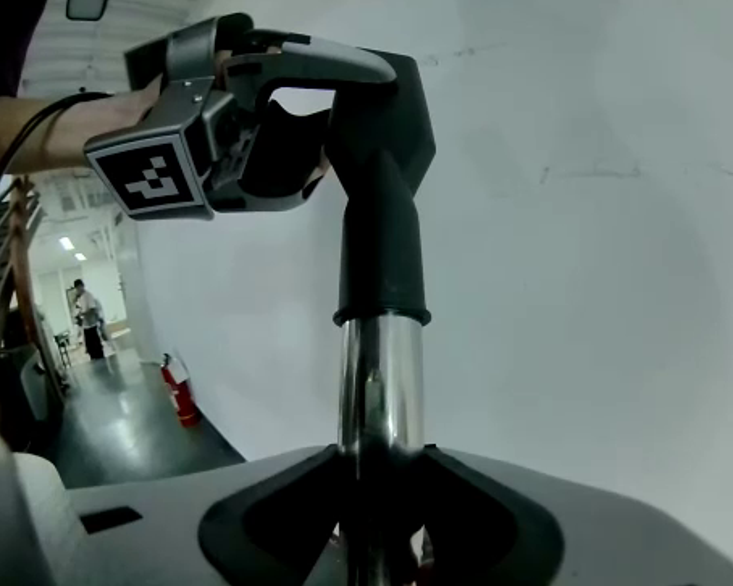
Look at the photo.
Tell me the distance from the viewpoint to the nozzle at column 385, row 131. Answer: Approximately 12.1 centimeters.
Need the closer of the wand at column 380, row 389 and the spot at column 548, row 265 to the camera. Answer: The wand at column 380, row 389 sits closer.
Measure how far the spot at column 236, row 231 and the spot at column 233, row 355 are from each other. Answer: Best guess: 34.8 centimeters.
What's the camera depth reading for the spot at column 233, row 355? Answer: Estimated at 63.8 centimeters.
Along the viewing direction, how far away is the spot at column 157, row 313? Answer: Approximately 127.1 centimeters.
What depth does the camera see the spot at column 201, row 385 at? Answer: 97.0 centimeters or so.
